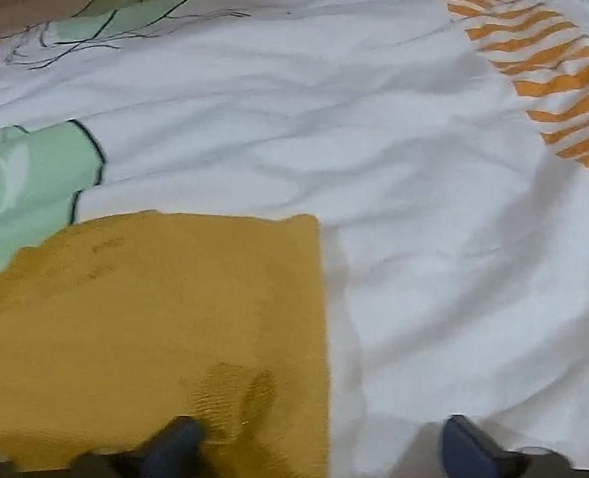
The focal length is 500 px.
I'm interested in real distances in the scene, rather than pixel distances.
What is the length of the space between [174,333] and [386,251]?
91 millimetres

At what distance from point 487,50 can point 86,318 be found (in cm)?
37.2

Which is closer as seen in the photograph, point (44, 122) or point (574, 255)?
point (574, 255)

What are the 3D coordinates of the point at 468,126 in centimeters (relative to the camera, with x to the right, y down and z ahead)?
(10.4, -7.2, 29.1)

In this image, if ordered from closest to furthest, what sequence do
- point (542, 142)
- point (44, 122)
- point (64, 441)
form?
1. point (64, 441)
2. point (542, 142)
3. point (44, 122)

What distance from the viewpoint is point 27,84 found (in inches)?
17.22

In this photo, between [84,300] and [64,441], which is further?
[84,300]

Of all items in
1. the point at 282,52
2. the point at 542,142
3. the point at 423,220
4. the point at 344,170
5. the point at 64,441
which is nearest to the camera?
the point at 64,441

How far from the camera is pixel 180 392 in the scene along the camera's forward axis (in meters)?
0.150

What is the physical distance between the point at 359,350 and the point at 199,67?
288mm

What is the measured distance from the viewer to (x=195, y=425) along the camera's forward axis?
128 millimetres

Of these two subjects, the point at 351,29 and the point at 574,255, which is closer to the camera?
the point at 574,255

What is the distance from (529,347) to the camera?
0.526 feet

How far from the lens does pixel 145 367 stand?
15.9 cm

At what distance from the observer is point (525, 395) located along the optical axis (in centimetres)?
14.6

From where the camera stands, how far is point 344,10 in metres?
0.466

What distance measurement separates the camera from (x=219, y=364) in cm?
15.7

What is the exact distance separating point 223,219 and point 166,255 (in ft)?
0.098

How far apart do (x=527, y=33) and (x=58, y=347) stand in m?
0.434

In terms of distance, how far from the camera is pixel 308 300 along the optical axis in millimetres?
173

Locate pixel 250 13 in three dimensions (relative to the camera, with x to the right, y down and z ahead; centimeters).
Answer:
(-5.1, -25.2, 52.0)

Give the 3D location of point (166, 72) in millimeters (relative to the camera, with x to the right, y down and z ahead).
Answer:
(-100, -132, 372)

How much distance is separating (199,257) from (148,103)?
171 mm
